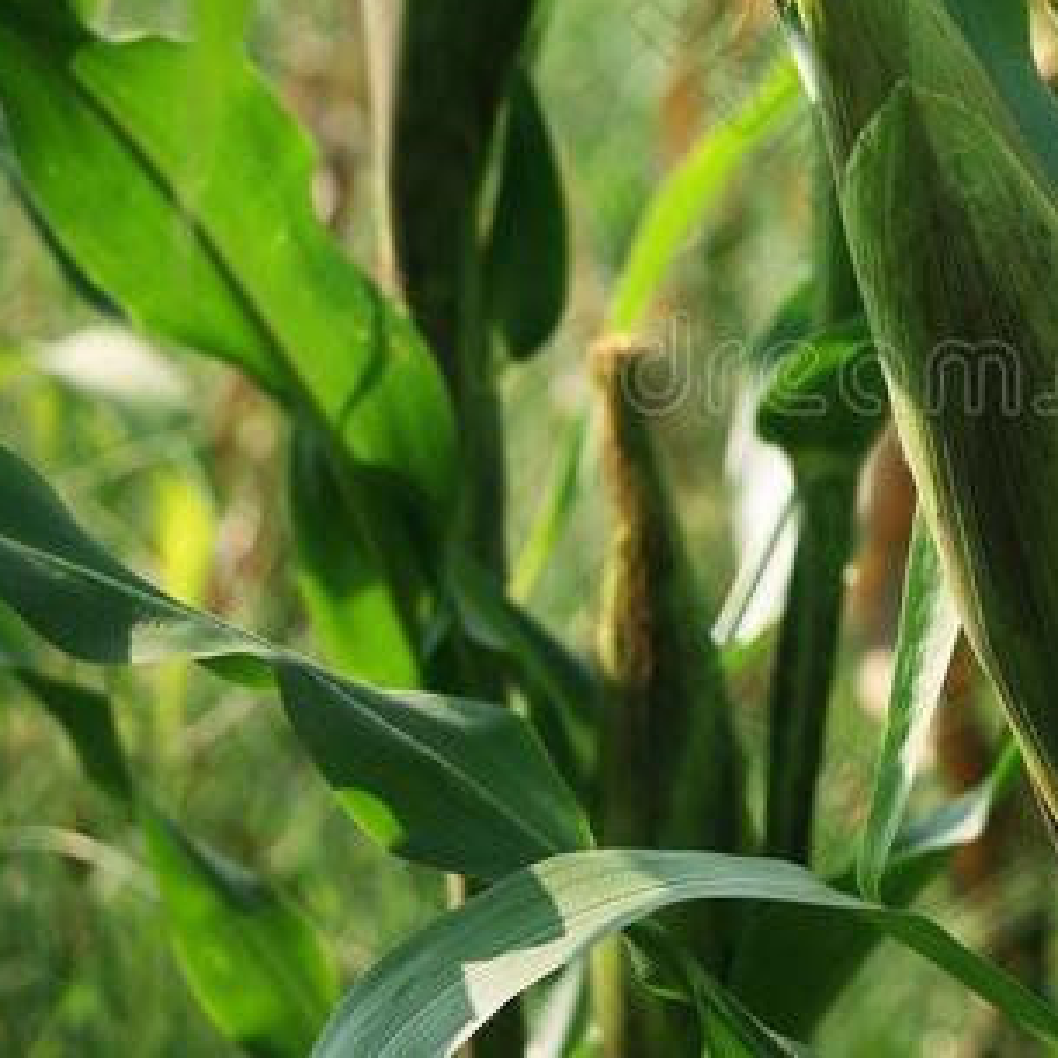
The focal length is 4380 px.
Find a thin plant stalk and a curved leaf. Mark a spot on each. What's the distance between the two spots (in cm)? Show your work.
Thin plant stalk: at (813, 577), depth ≈ 119.4 cm
Curved leaf: at (907, 705), depth ≈ 101.1 cm
Offset in the image plane ≈ 3.7 cm
Depth offset = 119.4 − 101.1 = 18.3 cm
Straight-line distance = √(offset in the image plane² + depth offset²) = √(3.7² + 18.3²) = 18.7 cm
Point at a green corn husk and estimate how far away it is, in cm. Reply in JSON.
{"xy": [1000, 379], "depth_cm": 94.2}
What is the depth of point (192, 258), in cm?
117.6
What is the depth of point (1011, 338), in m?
0.938
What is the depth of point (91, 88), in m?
1.137
